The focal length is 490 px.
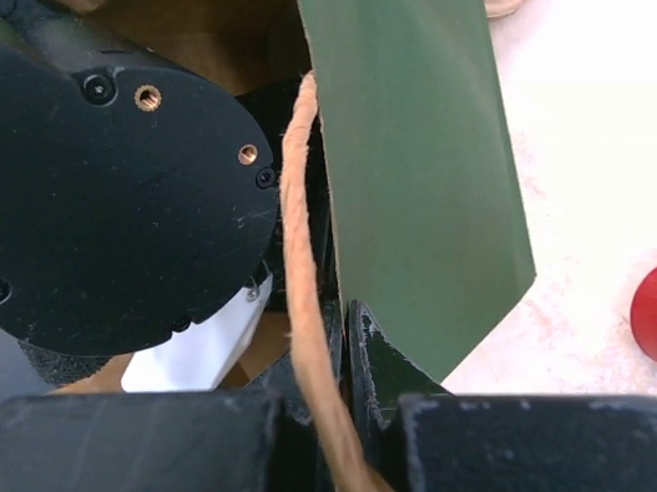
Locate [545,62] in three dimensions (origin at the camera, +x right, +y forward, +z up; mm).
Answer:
(186, 411, 157)

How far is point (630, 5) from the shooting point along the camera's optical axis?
403 millimetres

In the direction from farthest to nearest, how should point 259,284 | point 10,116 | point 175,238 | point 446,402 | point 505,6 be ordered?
point 505,6, point 259,284, point 175,238, point 10,116, point 446,402

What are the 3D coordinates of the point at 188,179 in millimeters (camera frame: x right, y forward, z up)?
(-26, 94, 12)

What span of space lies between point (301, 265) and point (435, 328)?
0.376 ft

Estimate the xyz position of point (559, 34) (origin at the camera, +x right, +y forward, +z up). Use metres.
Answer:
(0.197, 0.407, 0.181)

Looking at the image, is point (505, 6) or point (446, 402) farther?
point (505, 6)

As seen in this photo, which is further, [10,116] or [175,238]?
[175,238]

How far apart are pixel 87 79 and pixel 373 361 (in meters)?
0.07

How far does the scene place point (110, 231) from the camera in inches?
3.49

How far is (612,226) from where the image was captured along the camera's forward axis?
42.4 cm

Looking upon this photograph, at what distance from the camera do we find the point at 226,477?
0.03 metres

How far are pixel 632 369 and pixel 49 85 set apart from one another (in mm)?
507

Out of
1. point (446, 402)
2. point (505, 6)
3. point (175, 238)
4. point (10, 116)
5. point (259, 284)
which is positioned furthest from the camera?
point (505, 6)

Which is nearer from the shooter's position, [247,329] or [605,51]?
[247,329]

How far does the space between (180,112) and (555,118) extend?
15.96 inches

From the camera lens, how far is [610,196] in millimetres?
421

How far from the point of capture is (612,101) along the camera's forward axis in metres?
0.41

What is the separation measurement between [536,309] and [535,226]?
76 millimetres

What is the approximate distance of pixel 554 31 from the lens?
407 millimetres

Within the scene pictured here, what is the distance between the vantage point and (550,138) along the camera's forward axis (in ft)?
1.37

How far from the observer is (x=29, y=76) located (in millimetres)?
73

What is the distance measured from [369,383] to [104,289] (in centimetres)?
5.1
